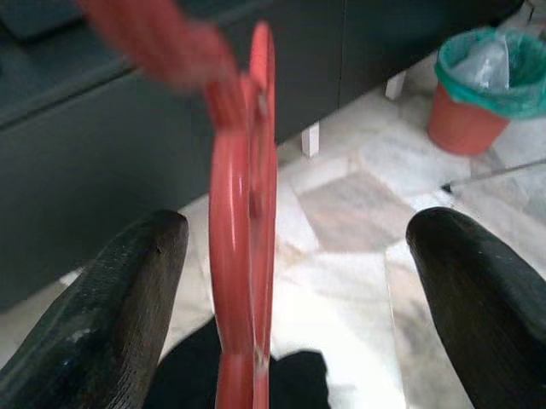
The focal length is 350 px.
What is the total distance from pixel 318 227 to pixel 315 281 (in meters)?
0.157

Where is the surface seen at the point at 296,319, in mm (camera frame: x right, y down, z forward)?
(49, 273, 797)

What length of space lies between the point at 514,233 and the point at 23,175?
105.5 centimetres

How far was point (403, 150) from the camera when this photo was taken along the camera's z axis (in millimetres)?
1064

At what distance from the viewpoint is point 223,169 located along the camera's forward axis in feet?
0.218

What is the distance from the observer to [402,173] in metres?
1.014

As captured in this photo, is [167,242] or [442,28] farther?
[442,28]

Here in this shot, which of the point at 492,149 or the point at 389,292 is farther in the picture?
the point at 492,149

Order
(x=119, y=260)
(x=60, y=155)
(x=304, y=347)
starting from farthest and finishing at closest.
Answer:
1. (x=304, y=347)
2. (x=60, y=155)
3. (x=119, y=260)

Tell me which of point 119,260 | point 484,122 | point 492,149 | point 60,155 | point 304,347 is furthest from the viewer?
point 492,149

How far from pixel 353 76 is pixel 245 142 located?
2.709 ft

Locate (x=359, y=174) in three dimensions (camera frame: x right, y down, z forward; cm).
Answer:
(25.1, -8.6, 102.6)

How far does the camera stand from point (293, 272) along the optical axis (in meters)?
0.866

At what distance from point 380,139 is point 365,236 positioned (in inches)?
14.38

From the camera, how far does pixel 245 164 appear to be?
70 mm

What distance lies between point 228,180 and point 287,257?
839 millimetres

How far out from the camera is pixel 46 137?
0.478 meters

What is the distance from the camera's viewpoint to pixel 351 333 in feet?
2.524

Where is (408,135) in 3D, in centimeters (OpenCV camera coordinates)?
(42.5, -21.5, 109.7)

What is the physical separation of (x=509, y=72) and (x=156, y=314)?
117.8 cm

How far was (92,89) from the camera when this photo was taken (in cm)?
47.9

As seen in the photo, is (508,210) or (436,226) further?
(508,210)

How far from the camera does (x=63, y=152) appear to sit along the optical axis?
504mm
